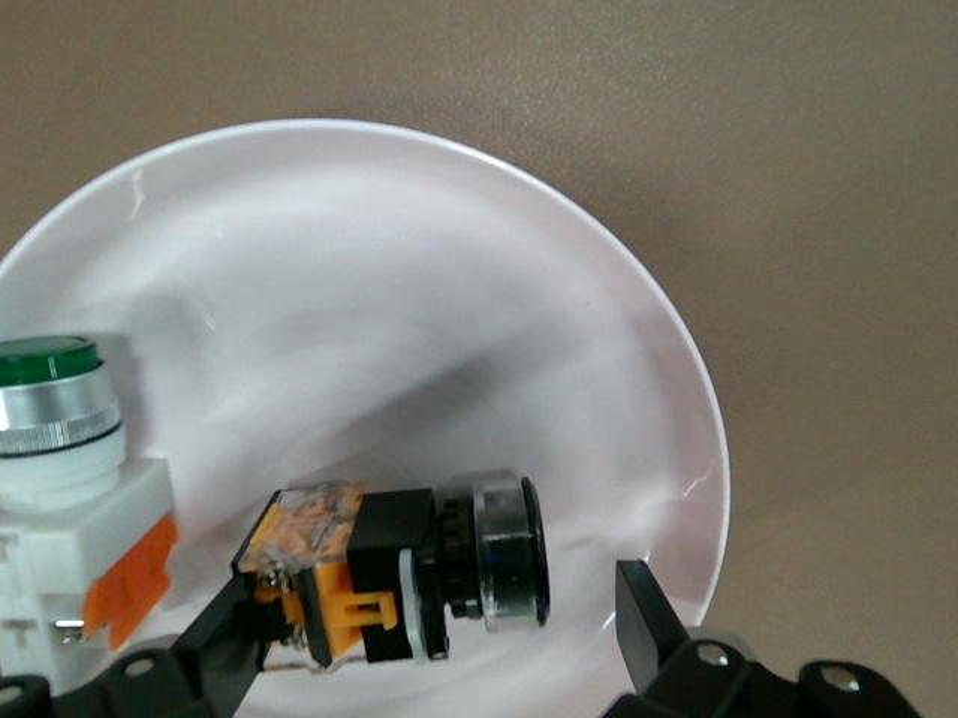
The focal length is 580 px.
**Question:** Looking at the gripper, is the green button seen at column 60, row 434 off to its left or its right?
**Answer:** Left.

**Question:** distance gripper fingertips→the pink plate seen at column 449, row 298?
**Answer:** About 7.9 cm.

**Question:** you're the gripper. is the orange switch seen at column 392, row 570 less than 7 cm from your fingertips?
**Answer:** Yep.

